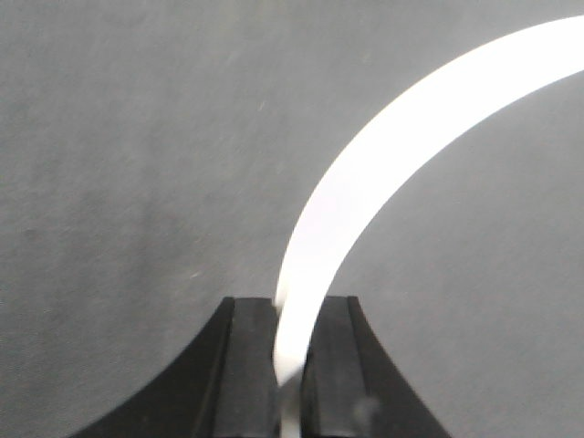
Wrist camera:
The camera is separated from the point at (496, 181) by 451 mm.
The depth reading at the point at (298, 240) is 98 mm.
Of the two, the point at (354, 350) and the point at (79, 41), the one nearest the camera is the point at (354, 350).
